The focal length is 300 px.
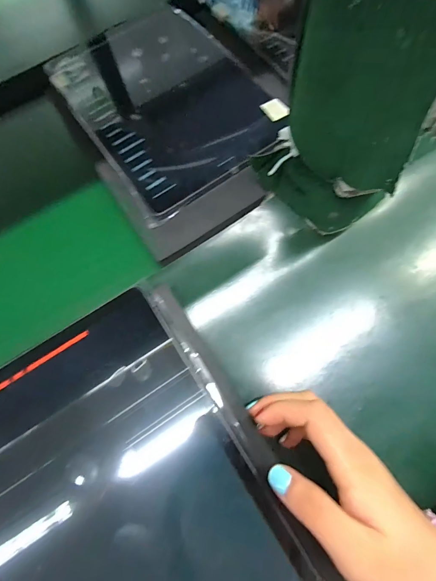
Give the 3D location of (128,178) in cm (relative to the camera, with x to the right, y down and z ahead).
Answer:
(-8.3, -10.4, 27.8)

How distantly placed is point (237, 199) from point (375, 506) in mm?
234

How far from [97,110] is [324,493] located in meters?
0.372

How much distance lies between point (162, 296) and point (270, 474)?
13.9 centimetres

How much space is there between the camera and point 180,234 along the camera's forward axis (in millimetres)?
266

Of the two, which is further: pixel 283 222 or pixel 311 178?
pixel 283 222

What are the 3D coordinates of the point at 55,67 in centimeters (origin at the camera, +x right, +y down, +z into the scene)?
(-17.9, -24.5, 32.6)

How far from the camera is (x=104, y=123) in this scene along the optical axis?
0.979 ft

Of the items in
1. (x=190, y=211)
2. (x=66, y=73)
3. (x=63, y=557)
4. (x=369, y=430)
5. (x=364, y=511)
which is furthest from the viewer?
(x=369, y=430)

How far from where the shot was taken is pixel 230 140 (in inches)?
11.18

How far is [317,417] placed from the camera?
0.184 metres

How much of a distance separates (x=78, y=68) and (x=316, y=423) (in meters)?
0.413

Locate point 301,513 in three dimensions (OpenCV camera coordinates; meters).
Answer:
(0.045, 0.119, 0.167)

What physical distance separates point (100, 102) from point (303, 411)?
1.128 ft

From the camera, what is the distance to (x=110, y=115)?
0.995 feet

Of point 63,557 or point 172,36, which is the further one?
point 172,36

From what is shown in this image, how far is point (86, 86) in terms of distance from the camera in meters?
0.318

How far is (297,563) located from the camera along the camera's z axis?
7.17 inches

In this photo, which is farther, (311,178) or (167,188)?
(167,188)

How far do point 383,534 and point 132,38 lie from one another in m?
0.477

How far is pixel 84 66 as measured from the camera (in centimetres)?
32.9

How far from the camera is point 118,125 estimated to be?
29.8 cm

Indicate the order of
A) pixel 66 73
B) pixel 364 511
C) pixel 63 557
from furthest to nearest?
pixel 66 73 → pixel 63 557 → pixel 364 511
